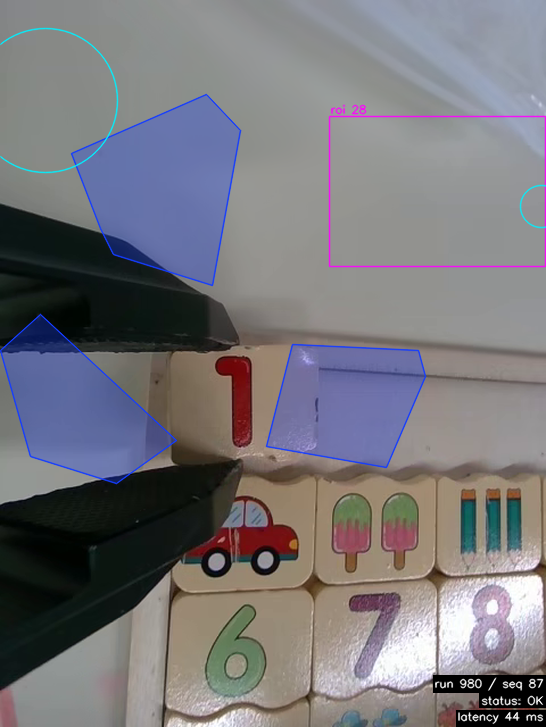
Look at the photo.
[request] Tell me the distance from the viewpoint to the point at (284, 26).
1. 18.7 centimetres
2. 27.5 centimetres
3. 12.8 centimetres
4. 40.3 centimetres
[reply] 3.
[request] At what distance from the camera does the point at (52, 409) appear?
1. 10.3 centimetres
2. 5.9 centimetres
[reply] 1.
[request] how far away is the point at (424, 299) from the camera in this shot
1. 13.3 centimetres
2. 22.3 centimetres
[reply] 1.
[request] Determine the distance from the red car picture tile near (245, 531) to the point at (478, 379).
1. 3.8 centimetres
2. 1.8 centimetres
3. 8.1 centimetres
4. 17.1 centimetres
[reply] 3.
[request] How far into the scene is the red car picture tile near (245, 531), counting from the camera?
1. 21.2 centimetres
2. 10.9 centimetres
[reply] 2.
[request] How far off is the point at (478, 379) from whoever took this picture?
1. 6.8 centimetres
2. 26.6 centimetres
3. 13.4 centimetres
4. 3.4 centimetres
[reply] 3.
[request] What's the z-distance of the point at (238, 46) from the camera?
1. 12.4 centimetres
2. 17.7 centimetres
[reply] 1.
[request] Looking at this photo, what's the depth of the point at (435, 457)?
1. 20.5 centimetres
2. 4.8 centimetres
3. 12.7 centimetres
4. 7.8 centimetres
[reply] 3.
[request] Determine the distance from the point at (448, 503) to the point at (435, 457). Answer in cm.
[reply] 1.3 centimetres
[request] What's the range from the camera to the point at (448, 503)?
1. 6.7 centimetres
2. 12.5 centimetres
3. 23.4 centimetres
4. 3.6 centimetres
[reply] 2.
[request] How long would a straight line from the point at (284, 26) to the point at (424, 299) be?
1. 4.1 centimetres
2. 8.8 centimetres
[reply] 2.
